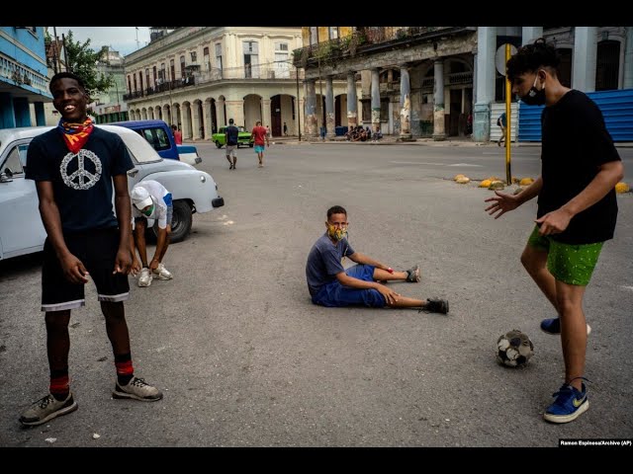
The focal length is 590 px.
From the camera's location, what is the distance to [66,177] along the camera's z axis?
132 inches

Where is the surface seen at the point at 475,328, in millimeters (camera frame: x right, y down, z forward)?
(1244, 717, 4656)

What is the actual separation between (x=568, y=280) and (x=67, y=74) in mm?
3051

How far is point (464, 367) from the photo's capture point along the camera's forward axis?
394 centimetres

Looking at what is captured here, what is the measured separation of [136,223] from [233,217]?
382cm

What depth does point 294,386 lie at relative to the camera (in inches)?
147

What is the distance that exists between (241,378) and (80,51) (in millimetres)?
35269

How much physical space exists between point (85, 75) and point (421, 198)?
27.9m

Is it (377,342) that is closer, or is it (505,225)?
(377,342)

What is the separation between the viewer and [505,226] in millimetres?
8555

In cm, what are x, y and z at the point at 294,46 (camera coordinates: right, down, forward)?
(-225, -1928, 6016)

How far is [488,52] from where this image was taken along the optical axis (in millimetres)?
30562

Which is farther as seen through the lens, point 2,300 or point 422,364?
point 2,300

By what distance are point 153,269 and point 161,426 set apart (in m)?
3.39

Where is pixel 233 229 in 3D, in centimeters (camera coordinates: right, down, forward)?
(-130, -12, 938)

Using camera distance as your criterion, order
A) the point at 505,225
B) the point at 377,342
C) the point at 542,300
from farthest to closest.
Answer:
1. the point at 505,225
2. the point at 542,300
3. the point at 377,342

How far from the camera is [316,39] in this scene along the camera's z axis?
49188mm

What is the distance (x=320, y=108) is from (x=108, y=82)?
95.4 ft

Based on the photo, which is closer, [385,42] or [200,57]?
[385,42]

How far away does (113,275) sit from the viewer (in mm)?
3484

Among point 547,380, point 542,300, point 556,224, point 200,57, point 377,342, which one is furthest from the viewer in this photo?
point 200,57

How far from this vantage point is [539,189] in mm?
3744

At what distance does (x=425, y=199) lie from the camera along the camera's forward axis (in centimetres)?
1149
